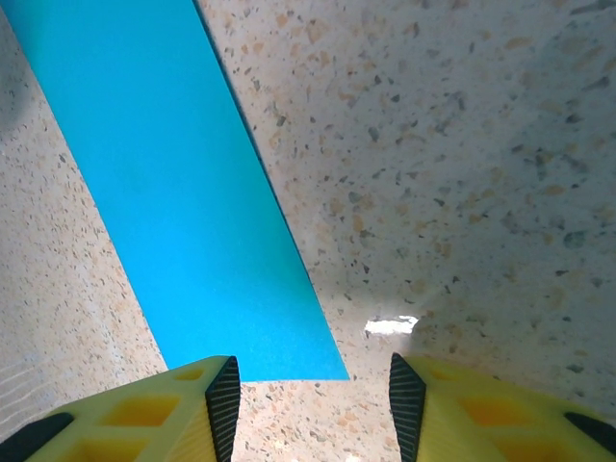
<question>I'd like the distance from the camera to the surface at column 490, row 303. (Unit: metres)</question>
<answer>~0.08 m.</answer>
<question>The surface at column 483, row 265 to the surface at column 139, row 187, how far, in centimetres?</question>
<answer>~12 cm.</answer>
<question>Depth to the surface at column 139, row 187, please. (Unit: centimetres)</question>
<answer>~14 cm.</answer>
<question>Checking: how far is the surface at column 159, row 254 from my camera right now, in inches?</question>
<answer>~6 in.</answer>
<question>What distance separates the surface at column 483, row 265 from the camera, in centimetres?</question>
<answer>~8 cm.</answer>
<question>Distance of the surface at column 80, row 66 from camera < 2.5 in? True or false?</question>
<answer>False.</answer>
